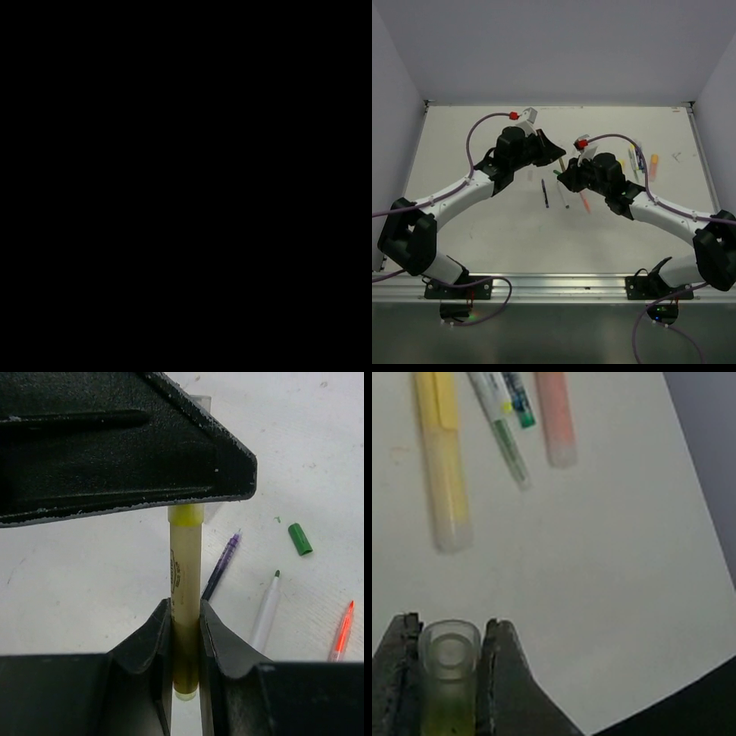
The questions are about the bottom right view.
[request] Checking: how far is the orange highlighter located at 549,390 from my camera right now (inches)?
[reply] 20.4 inches.
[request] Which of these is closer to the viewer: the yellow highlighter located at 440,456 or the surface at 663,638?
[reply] The yellow highlighter located at 440,456.
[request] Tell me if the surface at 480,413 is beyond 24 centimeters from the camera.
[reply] Yes.
